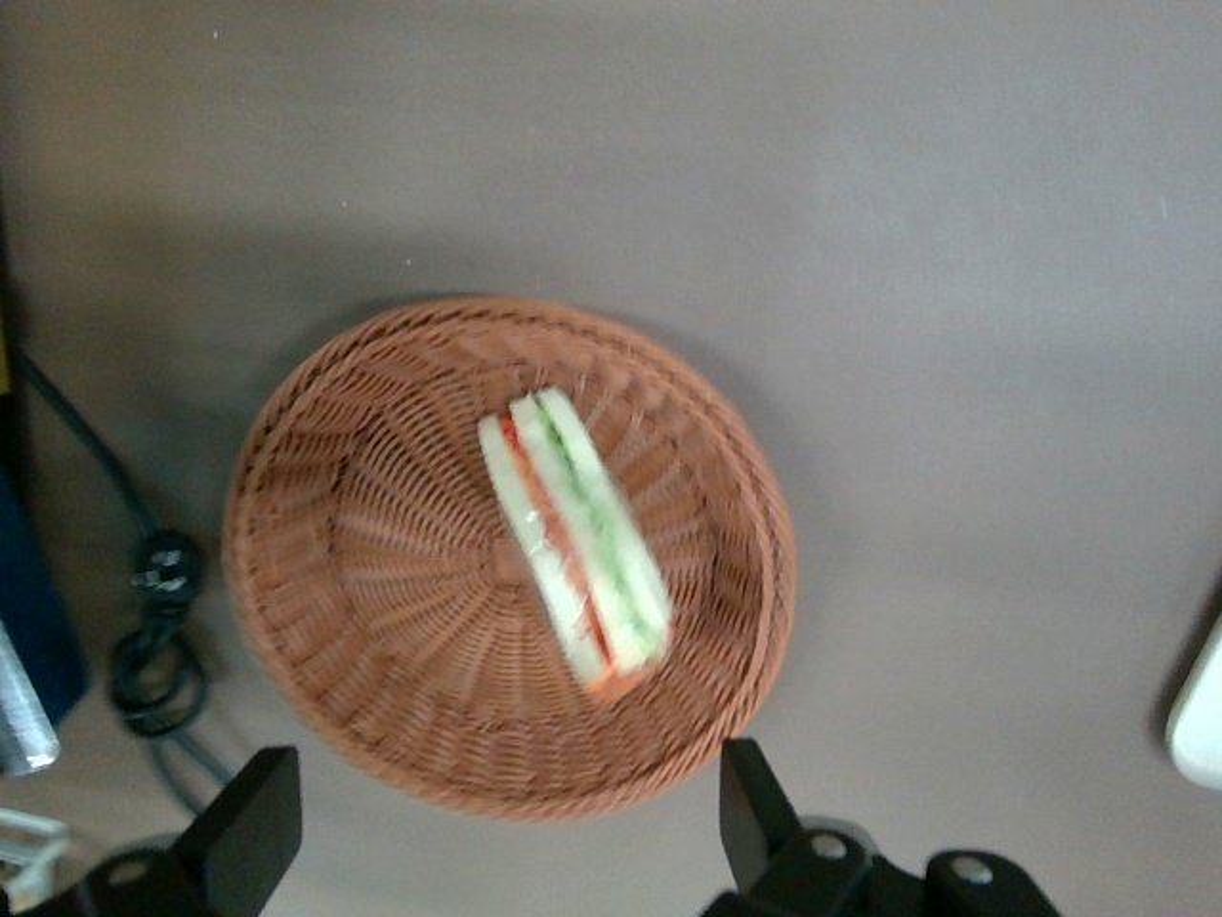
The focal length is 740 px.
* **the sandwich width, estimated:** 4.9 cm.
